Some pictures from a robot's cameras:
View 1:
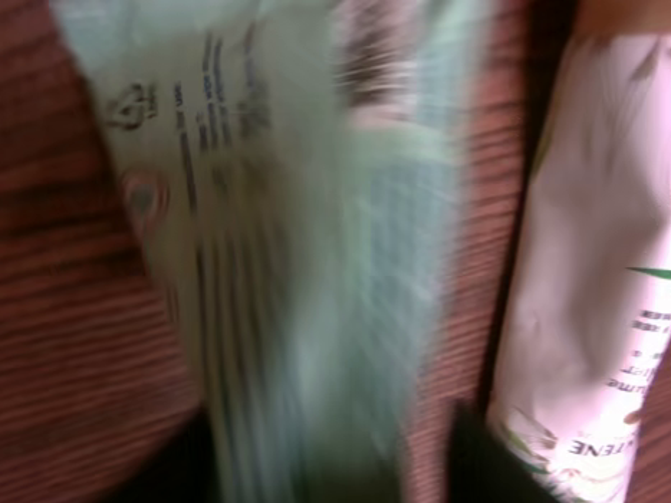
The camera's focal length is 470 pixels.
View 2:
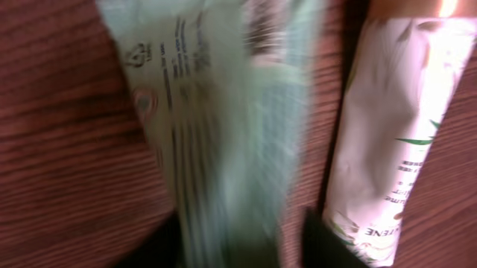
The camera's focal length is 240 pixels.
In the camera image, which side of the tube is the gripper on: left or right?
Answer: left
